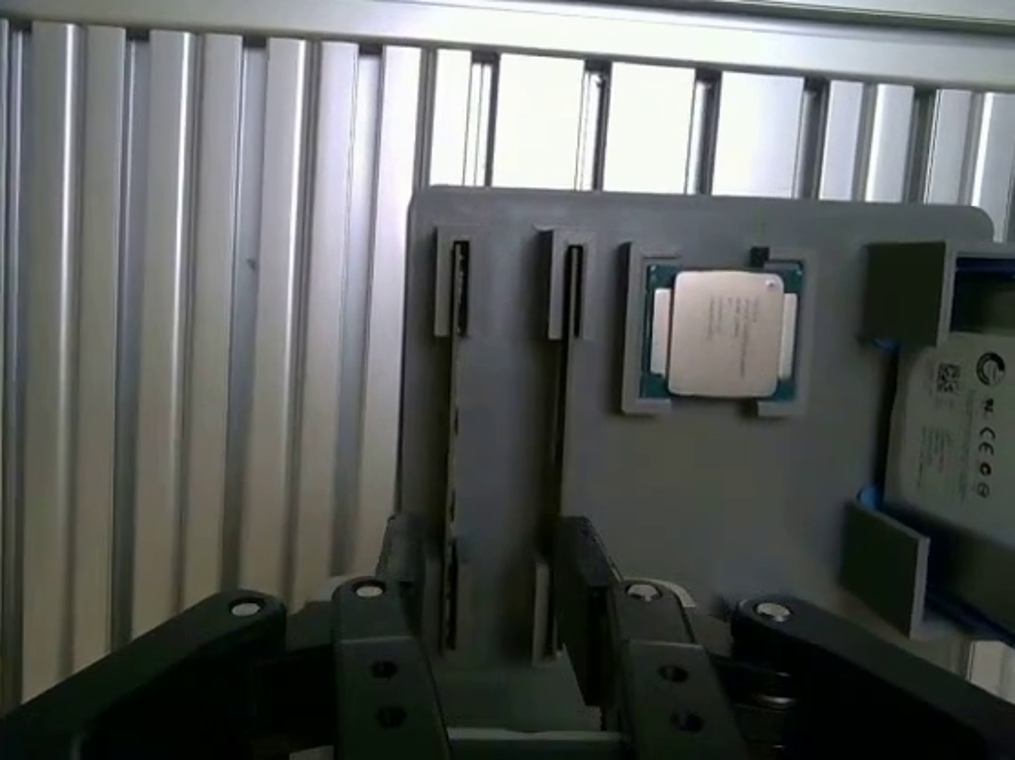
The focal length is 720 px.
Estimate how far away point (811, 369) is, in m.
0.253
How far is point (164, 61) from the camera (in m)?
0.246
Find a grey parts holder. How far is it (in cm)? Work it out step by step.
Pixel: (713, 496)
Endpoints: (403, 425), (879, 442)
Size in pixels = sqrt((879 - 403)^2 + (442 - 425)^2) = 476 px
Physical size ≈ 17.1 cm
Distance from the camera = focal length * physical size / size in pixels = 720 * 17.1 / 476 = 25.9 cm
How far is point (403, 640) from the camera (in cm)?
9.1
